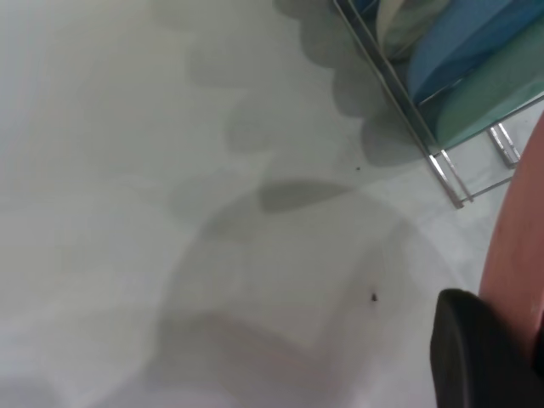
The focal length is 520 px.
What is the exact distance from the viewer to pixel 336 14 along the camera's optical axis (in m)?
0.355

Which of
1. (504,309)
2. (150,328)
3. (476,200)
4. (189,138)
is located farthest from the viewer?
(476,200)

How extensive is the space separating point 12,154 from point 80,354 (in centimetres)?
8.5

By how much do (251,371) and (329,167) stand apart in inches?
4.99

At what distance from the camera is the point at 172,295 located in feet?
0.751

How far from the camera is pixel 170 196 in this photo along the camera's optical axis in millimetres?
243

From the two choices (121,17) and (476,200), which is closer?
(121,17)

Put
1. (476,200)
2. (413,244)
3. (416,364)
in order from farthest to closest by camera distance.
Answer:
1. (476,200)
2. (413,244)
3. (416,364)

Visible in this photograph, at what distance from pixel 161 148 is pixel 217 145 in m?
0.031

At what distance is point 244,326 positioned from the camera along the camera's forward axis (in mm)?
242

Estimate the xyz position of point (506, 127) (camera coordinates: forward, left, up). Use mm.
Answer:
(426, -185, 68)

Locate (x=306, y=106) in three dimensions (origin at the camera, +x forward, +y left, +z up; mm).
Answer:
(311, -17, 62)

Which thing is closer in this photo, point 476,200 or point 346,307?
point 346,307

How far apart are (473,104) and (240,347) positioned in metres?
0.180

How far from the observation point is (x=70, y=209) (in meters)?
0.217

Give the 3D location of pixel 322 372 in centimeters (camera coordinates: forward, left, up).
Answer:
(25.7, -2.2, -8.0)

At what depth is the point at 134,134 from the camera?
0.244 m

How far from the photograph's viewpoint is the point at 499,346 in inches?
3.89

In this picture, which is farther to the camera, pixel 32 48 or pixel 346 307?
pixel 346 307

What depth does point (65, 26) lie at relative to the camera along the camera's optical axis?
0.797ft

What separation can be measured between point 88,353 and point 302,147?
0.158m

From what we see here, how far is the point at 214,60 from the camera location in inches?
11.18

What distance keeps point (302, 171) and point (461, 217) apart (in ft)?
0.429
